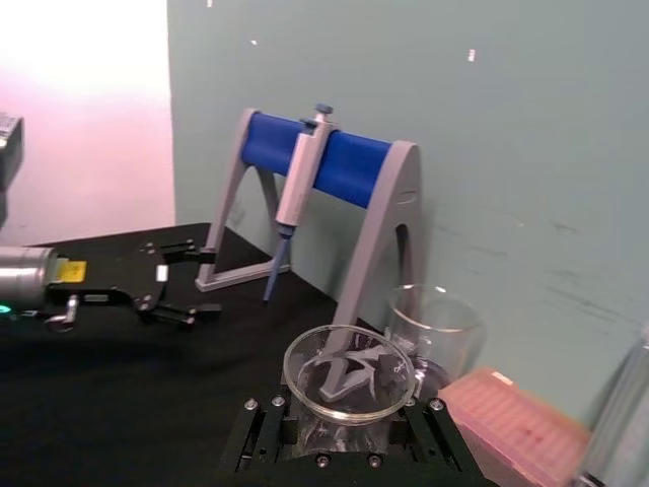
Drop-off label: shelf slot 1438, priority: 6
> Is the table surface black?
Yes, the table surface is black.
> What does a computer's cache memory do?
Cache memory keeps frequently used data close to the processor so it can be reached quickly.
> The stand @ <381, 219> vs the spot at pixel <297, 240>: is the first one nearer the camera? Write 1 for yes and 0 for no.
1
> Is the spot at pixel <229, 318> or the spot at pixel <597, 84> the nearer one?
The spot at pixel <597, 84>.
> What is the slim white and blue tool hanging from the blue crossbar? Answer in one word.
Pipette
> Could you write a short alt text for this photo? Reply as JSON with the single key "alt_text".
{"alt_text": "A robot gripper holds a clear beaker near a pipette on a stand, with a second robot gripper reaching in from the left."}
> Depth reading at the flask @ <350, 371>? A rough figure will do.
17 cm.
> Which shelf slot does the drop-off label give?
The drop-off label gives shelf slot 1438.
